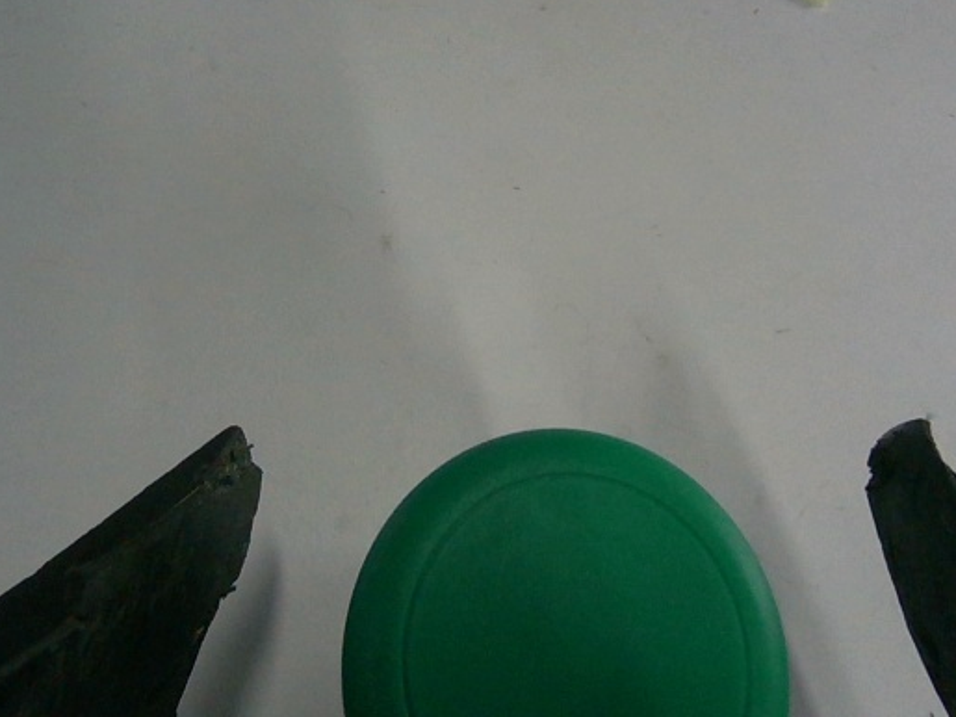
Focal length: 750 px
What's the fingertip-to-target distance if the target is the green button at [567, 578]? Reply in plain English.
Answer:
The green button at [567, 578] lies roughly 1.3 inches from the fingertips.
